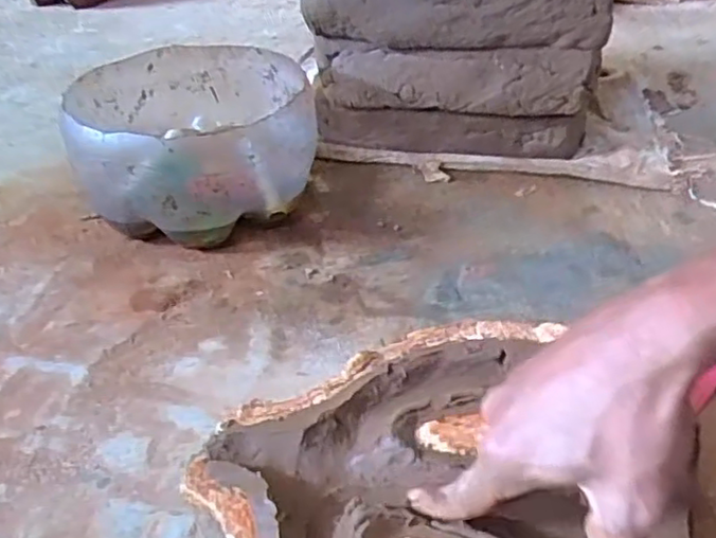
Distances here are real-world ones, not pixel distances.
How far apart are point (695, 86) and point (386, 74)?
48.4 cm

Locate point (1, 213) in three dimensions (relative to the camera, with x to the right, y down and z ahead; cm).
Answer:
(-37.3, -5.8, 73.6)

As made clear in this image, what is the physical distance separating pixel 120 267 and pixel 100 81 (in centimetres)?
21.5

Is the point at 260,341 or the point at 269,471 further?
the point at 260,341

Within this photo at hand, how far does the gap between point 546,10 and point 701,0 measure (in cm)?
77.5

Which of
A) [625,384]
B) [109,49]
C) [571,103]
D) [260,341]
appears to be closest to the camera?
[625,384]

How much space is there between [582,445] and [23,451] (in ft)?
1.237

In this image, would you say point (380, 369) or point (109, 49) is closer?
point (380, 369)

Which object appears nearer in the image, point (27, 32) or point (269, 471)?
point (269, 471)

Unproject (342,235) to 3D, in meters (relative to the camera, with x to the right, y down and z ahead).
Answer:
(-0.015, -0.033, 0.691)

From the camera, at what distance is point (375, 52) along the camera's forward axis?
0.728 metres

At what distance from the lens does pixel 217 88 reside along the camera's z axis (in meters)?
0.802

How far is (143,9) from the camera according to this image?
1.373 metres

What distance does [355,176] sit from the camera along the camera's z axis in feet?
2.578

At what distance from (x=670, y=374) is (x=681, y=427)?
0.022 metres

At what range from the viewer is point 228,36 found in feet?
4.177

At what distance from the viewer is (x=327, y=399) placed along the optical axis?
448mm

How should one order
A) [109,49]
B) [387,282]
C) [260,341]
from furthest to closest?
1. [109,49]
2. [387,282]
3. [260,341]

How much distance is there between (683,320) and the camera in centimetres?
28.5

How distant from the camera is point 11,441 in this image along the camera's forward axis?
49.1 cm

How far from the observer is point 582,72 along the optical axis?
705 millimetres

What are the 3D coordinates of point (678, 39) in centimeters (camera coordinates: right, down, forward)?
(50.6, -36.2, 111.0)

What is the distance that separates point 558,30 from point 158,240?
43.9cm
